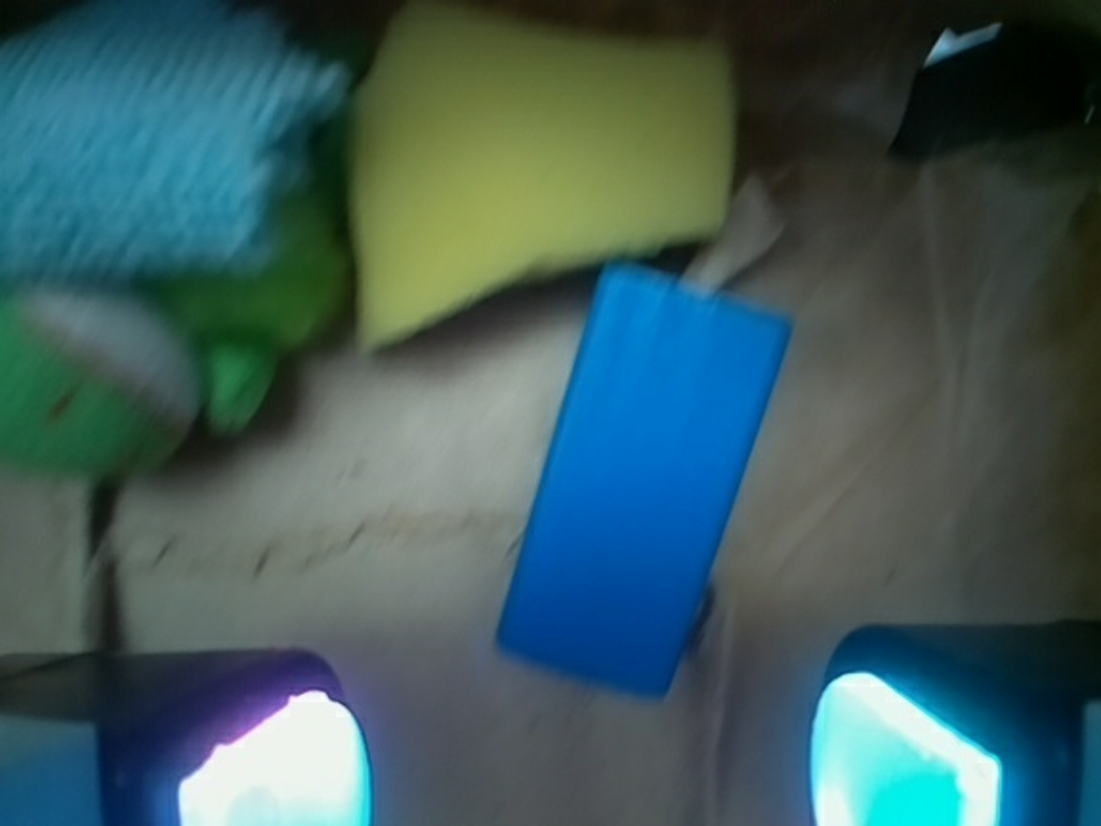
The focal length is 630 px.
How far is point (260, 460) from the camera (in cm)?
10.9
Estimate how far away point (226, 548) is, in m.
0.109
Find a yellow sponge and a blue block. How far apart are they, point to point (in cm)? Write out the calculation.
Yellow sponge: pixel (537, 163), depth ≈ 8.6 cm
Blue block: pixel (645, 479), depth ≈ 9.7 cm
Gap in the image plane ≈ 4.7 cm
Depth gap = 9.7 − 8.6 = 1.1 cm
Distance = √(gap in the image plane² + depth gap²) = √(4.7² + 1.1²) = 4.8 cm
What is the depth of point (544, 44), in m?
0.084
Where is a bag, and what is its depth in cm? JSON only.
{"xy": [918, 439], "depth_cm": 11.7}
